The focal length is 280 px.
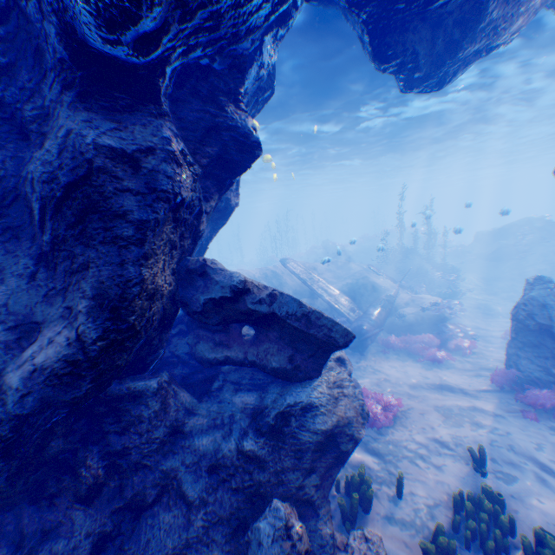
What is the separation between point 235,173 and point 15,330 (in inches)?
171

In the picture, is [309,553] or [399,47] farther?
[399,47]

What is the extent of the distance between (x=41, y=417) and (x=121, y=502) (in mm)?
1857

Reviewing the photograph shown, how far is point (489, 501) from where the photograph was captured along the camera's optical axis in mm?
5562

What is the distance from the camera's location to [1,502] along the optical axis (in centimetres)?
333

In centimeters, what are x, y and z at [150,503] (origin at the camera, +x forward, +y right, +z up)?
(418, -191, -340)

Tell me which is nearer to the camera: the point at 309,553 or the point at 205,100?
the point at 309,553

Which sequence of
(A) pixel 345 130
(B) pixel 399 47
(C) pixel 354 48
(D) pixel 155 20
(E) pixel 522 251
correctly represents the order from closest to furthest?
(D) pixel 155 20, (B) pixel 399 47, (C) pixel 354 48, (A) pixel 345 130, (E) pixel 522 251

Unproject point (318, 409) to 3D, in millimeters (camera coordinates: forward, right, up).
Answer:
(4832, 717, -2303)

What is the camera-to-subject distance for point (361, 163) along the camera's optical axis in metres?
34.0

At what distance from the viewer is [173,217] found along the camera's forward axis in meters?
4.15

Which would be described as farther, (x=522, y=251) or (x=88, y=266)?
(x=522, y=251)

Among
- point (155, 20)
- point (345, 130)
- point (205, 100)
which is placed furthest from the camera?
point (345, 130)

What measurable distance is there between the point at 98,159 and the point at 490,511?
362 inches

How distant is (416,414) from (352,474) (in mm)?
3972

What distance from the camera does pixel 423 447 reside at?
7398 millimetres

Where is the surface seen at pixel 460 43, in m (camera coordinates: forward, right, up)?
(6.47, 4.26, 5.45)

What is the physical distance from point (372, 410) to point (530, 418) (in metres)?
4.36

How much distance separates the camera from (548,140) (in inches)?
1221

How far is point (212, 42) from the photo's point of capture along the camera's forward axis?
4020 millimetres

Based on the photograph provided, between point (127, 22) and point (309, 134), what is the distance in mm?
20719

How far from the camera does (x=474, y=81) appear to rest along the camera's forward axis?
15.0 metres

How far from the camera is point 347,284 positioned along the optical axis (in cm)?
1964
